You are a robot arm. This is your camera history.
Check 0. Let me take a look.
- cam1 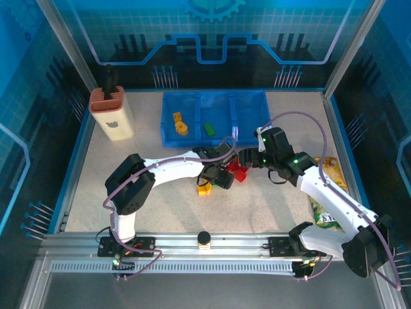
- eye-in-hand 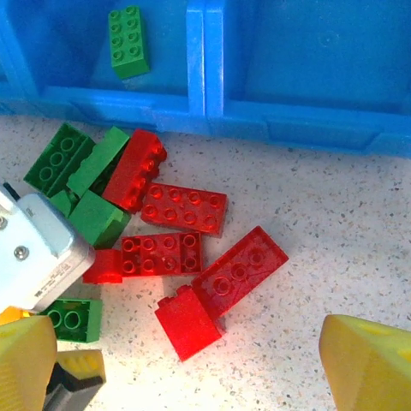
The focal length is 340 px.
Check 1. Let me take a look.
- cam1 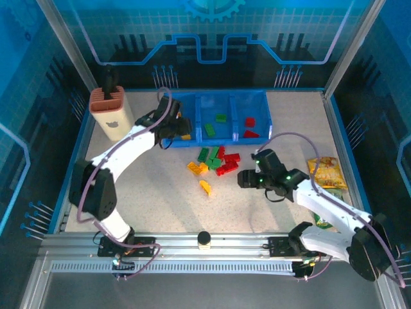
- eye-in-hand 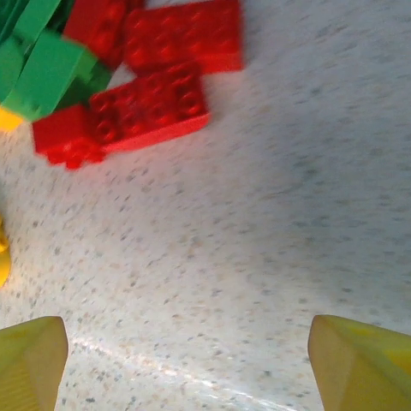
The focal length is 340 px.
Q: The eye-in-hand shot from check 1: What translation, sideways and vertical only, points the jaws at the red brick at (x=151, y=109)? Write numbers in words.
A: left by two centimetres, then up by four centimetres
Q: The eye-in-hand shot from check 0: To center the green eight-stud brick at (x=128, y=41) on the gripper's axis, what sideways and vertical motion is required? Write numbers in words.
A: left by five centimetres, then up by seven centimetres
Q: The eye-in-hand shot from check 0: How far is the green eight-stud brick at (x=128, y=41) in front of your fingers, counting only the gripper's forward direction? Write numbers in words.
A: twenty-eight centimetres
